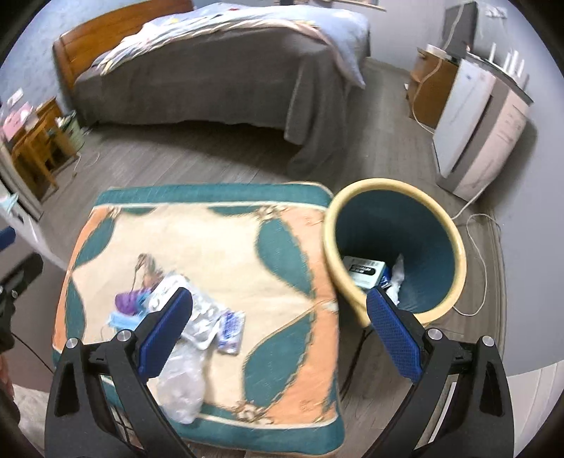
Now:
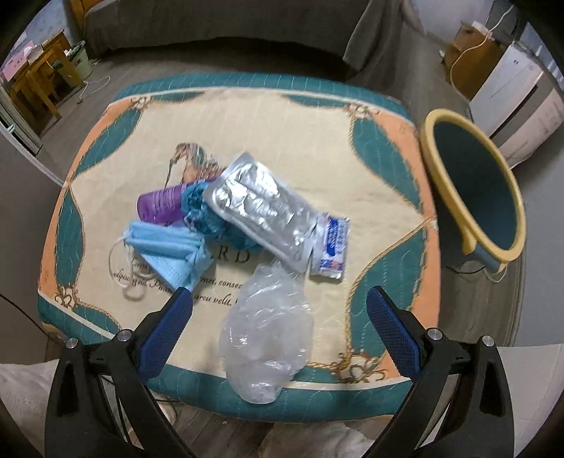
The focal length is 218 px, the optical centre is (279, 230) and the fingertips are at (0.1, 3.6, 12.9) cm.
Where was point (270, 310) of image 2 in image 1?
[175, 370]
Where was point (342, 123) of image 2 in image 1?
[251, 227]
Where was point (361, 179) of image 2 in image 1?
[259, 277]
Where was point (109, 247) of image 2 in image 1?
[101, 324]
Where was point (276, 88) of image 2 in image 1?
[204, 201]
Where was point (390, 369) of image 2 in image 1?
[279, 417]
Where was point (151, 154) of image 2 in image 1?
[123, 260]
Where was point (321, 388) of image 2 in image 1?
[227, 422]
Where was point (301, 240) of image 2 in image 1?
[205, 329]
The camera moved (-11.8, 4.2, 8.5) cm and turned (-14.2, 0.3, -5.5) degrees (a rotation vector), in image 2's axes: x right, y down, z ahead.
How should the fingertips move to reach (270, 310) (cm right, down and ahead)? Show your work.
Same point in image 1: (175, 370)
Lens distortion: too large to triangulate
Estimated depth ≈ 13.0 cm
Right of the camera ≈ -0.5 cm
Down from the camera ≈ 5.0 cm
Offset = (right, down, depth) - fingertips = (-0.5, 5.0, 13.0) - (0.1, 3.6, 12.9) = (-0.6, 1.4, 0.1) cm
Between the fingers? maybe
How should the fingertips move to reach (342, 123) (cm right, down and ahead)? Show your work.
Same point in image 1: (251, 227)
Lens distortion: too large to triangulate
Estimated depth ≈ 23.5 cm
Right of the camera ≈ 7.7 cm
Down from the camera ≈ -13.2 cm
Offset = (right, down, depth) - fingertips = (7.7, -13.2, 23.5) - (0.1, 3.6, 12.9) = (7.6, -16.8, 10.6) cm
Between the fingers? no
